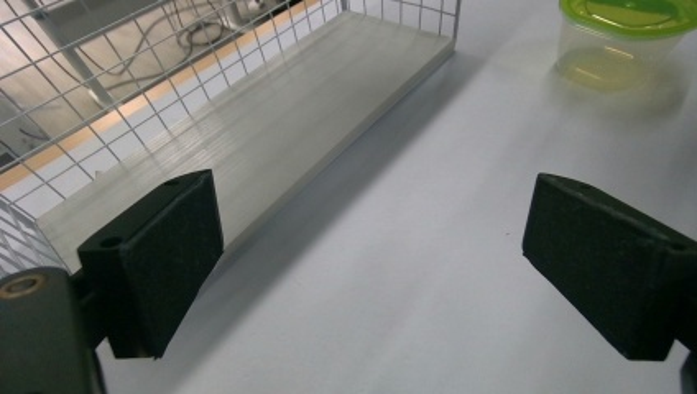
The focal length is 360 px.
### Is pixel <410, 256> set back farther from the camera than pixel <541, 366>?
yes

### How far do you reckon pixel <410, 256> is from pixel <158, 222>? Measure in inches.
7.4 in

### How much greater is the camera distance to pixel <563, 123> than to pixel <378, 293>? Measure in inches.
3.0 in

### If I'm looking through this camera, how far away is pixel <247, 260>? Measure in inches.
9.9 in

